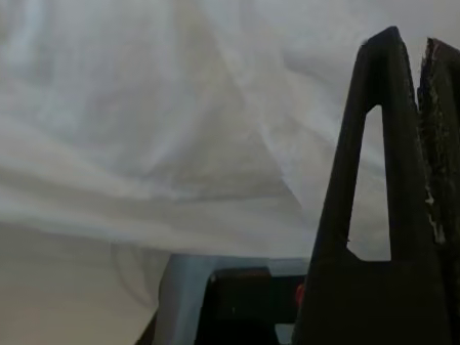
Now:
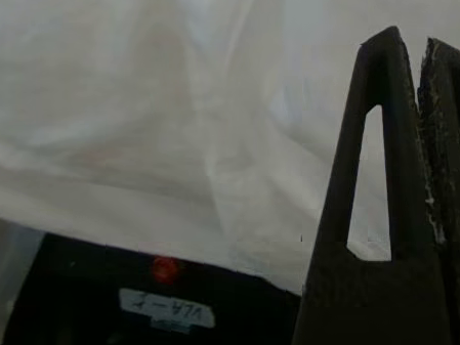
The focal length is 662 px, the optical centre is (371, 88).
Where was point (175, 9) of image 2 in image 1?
[195, 4]
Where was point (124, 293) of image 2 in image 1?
[279, 328]
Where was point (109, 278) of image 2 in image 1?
[264, 316]
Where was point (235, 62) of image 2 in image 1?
[241, 29]
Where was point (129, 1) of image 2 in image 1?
[164, 9]
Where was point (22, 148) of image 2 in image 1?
[145, 179]
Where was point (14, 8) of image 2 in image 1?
[97, 44]
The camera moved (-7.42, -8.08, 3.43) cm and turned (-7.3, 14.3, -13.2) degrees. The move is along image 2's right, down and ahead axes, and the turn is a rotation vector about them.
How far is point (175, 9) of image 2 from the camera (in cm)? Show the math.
Same point in image 1: (195, 4)
Lens distortion: small
With the camera's turn undone = (195, 4) rotated by (7.3, -14.3, 13.2) degrees = (33, -161)
Shift in y = -161 − 9 = -170 px
Pixels from centre = -161 − 88 = -249 px
Depth = (focal length × move down − pixels from centre × move ahead) / shift = (662 × (-8.08) − (-249) × 3.43) / (-170) = (-5348.96 − (-854.07)) / (-170) = -4494.89 / (-170) = 26.4 cm
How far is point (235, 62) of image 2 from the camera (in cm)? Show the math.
Same point in image 1: (241, 29)
Lens distortion: small
With the camera's turn undone = (241, 29) rotated by (7.3, -14.3, 13.2) degrees = (82, -118)
Shift in y = -118 − 62 = -180 px
Pixels from centre = -118 − 88 = -206 px
Depth = (focal length × move down − pixels from centre × move ahead) / shift = (662 × (-8.08) − (-206) × 3.43) / (-180) = (-5348.96 − (-706.58)) / (-180) = -4642.38 / (-180) = 25.8 cm
